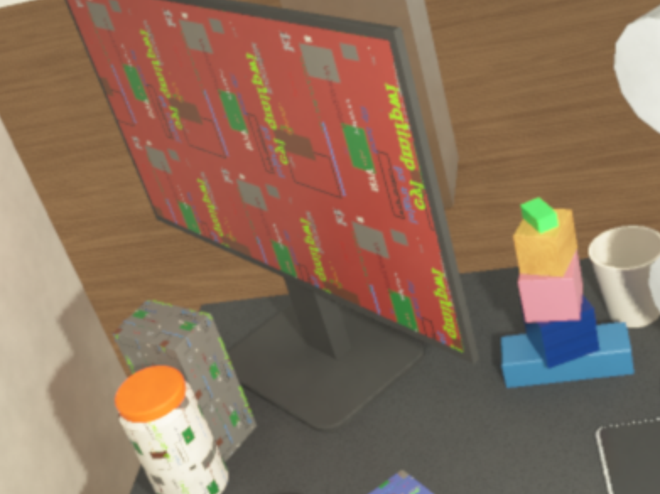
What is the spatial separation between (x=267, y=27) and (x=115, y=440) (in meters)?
0.764

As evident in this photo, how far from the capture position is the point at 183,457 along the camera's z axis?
1.075 meters

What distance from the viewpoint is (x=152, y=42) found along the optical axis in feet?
3.702

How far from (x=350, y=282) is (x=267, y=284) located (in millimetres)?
1814

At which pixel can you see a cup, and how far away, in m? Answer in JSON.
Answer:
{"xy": [627, 284], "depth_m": 1.140}

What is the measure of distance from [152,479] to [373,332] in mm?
326

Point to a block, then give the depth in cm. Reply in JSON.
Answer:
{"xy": [552, 294], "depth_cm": 106.5}

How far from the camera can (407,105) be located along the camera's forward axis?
2.834ft

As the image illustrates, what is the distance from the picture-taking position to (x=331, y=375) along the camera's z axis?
123.1cm

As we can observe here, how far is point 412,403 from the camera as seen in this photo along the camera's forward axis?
1.171 m

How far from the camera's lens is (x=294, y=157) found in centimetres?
104.2

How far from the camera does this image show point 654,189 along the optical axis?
279.9cm

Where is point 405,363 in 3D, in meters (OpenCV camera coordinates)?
(0.086, 0.132, 1.215)

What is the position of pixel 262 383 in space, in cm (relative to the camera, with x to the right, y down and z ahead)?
(-7.9, 16.1, 125.0)

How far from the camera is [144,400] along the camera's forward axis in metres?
1.056
